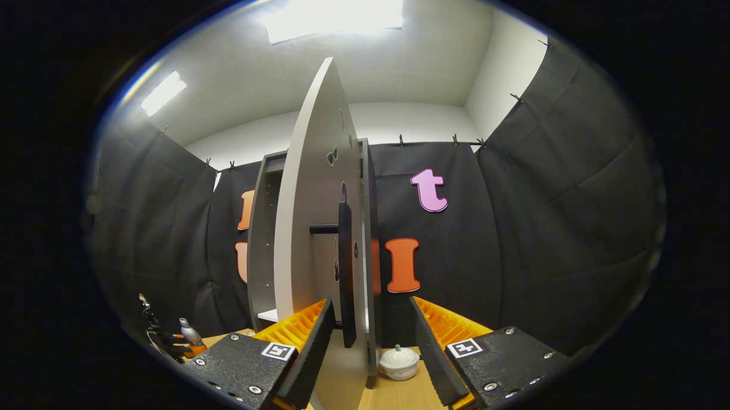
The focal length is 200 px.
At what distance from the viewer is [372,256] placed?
1.526 feet

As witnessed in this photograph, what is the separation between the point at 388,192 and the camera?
1.048 meters

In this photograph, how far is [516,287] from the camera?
0.636 metres

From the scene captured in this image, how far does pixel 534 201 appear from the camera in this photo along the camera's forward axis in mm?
666

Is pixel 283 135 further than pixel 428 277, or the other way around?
pixel 283 135

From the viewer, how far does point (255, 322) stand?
0.446 meters

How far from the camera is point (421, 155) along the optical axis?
1139 millimetres

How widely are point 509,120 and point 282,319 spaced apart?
1.365 meters

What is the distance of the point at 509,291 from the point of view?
0.665 meters

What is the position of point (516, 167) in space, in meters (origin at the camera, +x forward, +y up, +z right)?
(0.801, 0.250, 0.838)

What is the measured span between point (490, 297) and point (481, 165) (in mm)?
920

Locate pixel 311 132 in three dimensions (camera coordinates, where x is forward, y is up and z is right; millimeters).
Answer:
(179, 84, -55)

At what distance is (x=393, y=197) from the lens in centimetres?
102.9

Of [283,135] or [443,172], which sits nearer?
[443,172]

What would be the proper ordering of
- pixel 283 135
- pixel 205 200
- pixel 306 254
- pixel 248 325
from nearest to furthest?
pixel 306 254 → pixel 248 325 → pixel 205 200 → pixel 283 135

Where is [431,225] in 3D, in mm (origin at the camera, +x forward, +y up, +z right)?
(928, -119, 340)

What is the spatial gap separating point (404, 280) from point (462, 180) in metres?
0.720

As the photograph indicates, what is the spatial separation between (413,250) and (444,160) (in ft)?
2.179

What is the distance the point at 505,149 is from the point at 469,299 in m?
0.978

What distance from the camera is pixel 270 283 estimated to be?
25.52 inches

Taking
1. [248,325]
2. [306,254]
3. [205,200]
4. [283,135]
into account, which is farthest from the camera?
[283,135]

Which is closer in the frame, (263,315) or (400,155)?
(263,315)

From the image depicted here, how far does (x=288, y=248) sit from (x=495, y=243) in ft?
3.395
